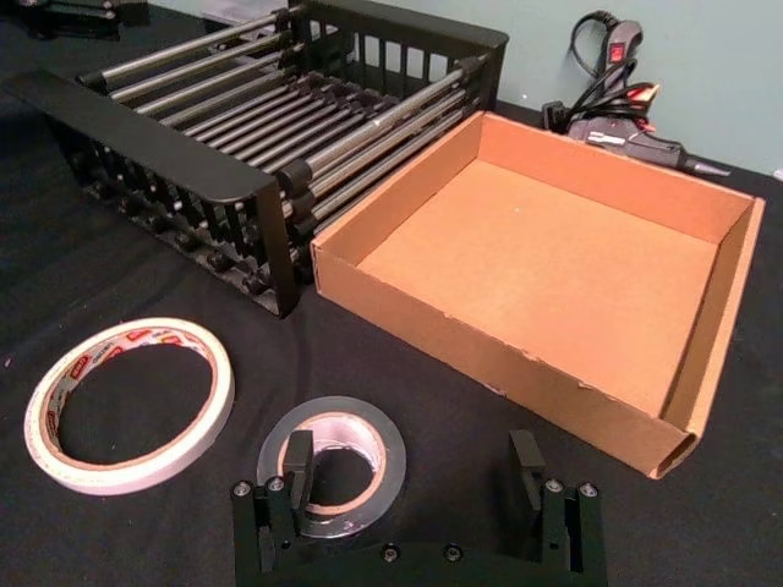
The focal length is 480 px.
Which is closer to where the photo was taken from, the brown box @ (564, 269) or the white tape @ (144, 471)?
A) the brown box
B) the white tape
B

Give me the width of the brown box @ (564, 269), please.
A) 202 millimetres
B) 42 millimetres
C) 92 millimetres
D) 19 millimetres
A

